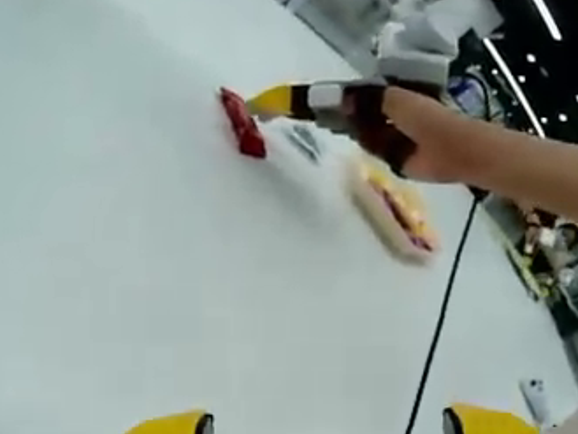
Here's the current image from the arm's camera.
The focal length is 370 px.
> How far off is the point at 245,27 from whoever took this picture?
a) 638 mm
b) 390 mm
a)
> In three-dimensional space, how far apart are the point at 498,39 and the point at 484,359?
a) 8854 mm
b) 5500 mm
b)
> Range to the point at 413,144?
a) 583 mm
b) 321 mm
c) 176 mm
b)
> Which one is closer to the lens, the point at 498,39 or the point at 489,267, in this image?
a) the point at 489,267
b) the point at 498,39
a)
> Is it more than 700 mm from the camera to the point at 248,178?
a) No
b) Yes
a)
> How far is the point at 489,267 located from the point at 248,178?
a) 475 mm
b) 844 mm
b)
